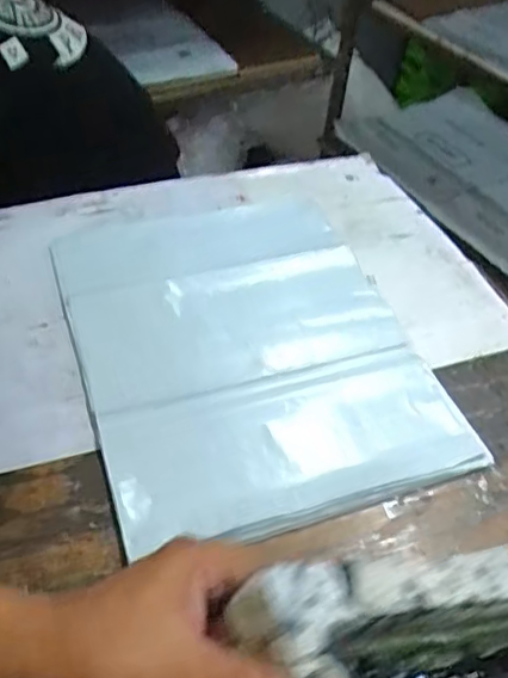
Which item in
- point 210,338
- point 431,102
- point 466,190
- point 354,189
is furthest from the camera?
point 431,102

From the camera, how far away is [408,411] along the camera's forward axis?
78.7 cm

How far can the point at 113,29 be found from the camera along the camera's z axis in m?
1.50

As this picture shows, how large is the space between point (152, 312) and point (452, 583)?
556 mm

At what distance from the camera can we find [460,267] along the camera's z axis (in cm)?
99.1

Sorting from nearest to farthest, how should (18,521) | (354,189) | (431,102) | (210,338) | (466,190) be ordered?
(18,521) → (210,338) → (354,189) → (466,190) → (431,102)

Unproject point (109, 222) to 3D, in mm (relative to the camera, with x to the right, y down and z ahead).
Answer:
(-219, -176, 996)

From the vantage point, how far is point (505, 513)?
28.42 inches

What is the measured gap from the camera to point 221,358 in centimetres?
82.5

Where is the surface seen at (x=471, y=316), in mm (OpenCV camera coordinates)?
(298, -30, 921)

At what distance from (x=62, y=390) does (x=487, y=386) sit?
0.51 meters

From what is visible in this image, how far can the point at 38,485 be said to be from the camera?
2.281 feet

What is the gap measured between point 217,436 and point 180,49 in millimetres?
1341

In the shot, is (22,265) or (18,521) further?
(22,265)

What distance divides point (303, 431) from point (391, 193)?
1.669 ft

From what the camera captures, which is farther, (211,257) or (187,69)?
(187,69)

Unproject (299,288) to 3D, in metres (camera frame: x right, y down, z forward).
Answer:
(0.063, -0.070, 0.922)

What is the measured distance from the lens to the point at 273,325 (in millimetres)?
877

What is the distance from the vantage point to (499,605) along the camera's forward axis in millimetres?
442

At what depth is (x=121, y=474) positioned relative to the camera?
2.341 ft

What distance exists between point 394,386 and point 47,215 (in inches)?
22.49

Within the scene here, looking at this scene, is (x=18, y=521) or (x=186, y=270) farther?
(x=186, y=270)

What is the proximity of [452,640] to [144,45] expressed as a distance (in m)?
1.59
